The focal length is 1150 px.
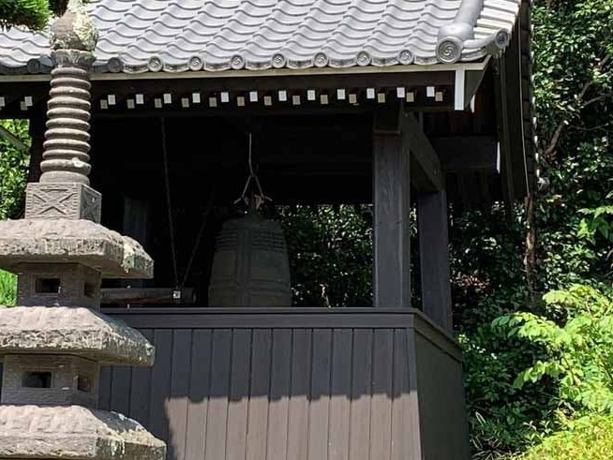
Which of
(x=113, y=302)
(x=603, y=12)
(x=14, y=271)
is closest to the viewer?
(x=14, y=271)

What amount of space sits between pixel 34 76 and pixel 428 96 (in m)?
2.35

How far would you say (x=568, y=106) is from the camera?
12.6m

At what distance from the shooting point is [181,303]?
28.0 feet

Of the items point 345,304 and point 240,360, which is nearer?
point 240,360

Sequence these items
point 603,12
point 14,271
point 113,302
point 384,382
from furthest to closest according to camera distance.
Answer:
point 603,12 → point 113,302 → point 384,382 → point 14,271

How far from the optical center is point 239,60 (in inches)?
260

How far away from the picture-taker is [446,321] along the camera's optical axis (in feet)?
30.7

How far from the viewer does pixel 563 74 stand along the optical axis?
12.7 metres

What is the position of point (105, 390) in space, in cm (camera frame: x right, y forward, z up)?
(-128, 728, -102)

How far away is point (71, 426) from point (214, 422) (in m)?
2.73

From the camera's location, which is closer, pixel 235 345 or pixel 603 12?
pixel 235 345

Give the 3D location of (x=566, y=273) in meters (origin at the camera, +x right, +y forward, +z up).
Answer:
(2.77, 12.43, -0.46)

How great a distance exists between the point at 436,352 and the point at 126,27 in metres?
3.10

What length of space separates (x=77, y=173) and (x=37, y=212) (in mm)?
233

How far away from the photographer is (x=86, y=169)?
4.79 meters

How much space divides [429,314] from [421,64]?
3306 mm

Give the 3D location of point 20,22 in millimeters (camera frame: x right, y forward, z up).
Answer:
(-1471, 5833, 1069)

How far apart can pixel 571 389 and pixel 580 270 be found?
4.99 m

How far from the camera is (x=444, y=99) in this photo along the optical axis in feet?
22.5

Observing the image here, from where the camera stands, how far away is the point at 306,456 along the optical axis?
22.5ft

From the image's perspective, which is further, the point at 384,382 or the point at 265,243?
the point at 265,243

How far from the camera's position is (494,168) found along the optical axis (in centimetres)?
921
